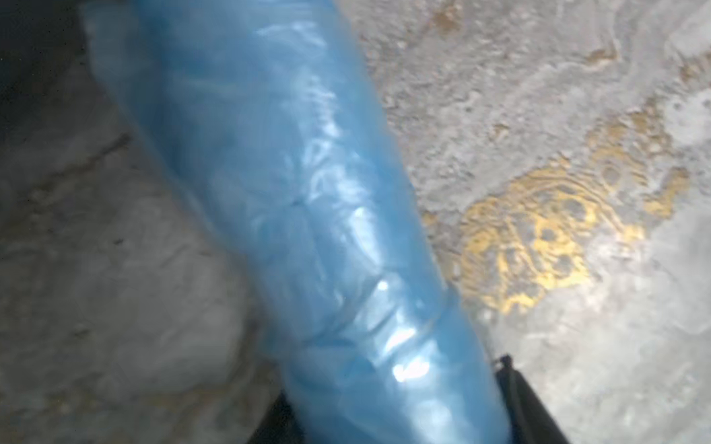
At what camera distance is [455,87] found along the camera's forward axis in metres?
0.102

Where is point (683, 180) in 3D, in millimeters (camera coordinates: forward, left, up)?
(100, -79, 9)

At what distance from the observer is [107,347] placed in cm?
11.0

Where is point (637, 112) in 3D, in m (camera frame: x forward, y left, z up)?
(0.100, -0.068, 0.025)

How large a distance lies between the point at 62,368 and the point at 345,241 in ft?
0.238

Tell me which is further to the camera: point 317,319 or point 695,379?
point 695,379

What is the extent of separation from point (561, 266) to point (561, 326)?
13 mm

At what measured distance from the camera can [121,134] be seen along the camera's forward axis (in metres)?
0.108

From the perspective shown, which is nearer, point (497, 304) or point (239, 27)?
point (239, 27)

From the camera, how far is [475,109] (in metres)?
0.102

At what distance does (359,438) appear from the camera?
81mm

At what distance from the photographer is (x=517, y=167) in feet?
0.335

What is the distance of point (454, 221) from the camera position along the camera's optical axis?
104 mm

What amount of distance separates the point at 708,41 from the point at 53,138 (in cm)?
15.7

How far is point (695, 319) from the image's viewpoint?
0.102m

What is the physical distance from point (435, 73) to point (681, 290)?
2.97 inches

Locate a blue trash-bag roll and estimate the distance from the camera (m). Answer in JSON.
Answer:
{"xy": [306, 178], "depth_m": 0.078}
